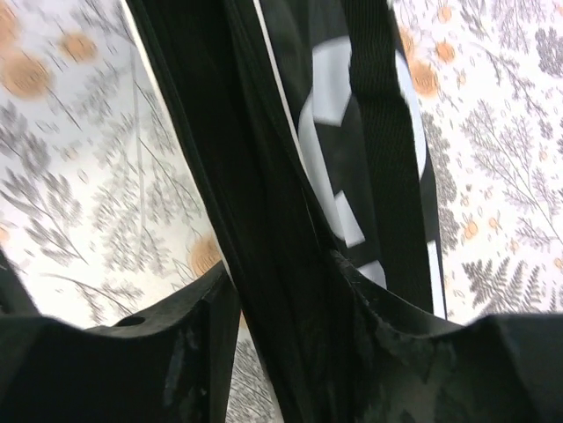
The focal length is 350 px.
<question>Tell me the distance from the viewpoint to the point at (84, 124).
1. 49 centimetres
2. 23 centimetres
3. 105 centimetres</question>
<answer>2. 23 centimetres</answer>
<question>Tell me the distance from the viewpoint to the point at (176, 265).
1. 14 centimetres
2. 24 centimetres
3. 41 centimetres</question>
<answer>2. 24 centimetres</answer>
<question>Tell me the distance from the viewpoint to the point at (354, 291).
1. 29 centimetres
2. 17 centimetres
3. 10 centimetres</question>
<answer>3. 10 centimetres</answer>
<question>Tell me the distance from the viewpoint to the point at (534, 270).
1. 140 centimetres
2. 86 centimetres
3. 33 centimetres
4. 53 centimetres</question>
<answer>3. 33 centimetres</answer>
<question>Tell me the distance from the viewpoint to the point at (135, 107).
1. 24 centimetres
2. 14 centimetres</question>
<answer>1. 24 centimetres</answer>
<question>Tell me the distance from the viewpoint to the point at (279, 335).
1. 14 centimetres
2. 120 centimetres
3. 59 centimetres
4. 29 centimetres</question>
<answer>1. 14 centimetres</answer>
